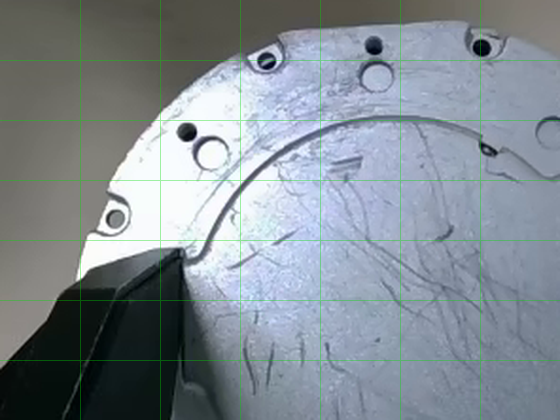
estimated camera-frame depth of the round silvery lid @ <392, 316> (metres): 0.10
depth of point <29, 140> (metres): 0.15
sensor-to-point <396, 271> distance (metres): 0.10
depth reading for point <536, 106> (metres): 0.10
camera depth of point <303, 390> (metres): 0.10
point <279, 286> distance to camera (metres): 0.10
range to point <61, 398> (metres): 0.07
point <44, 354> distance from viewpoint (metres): 0.07
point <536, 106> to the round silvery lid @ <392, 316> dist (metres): 0.03
